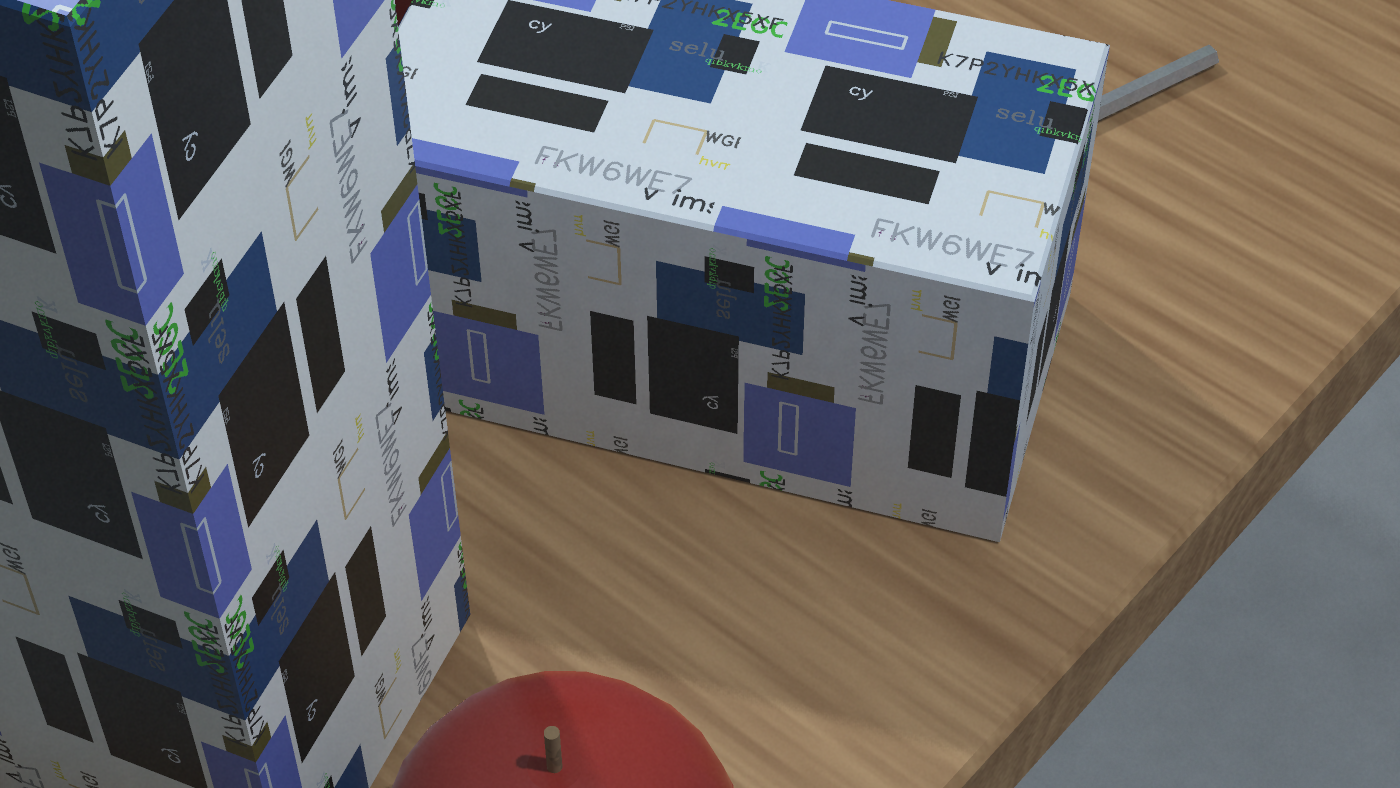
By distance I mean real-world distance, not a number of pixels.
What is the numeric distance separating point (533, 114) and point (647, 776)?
0.134 metres

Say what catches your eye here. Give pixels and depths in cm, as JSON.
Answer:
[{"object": "box", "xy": [756, 234], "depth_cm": 47.7}]

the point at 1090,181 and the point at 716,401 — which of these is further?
the point at 1090,181

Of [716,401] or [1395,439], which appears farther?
[1395,439]

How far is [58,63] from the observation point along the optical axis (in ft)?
1.027

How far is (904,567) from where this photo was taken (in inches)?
20.50

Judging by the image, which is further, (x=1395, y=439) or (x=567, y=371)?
(x=1395, y=439)

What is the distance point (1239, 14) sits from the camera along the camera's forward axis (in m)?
0.619

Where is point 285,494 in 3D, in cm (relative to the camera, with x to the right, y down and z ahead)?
(-6.3, 1.5, 40.9)

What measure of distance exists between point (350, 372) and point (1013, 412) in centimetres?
13.5

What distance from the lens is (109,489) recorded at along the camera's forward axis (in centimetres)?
38.4

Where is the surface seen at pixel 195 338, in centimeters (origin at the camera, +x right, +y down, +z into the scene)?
(-6.8, -0.8, 36.3)

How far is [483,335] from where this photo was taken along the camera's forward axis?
52.2 cm

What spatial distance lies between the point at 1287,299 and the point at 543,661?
17.8 centimetres

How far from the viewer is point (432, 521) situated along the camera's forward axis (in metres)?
0.476

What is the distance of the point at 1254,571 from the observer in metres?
1.460

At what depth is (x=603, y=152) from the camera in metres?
0.490

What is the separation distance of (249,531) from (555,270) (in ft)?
0.380
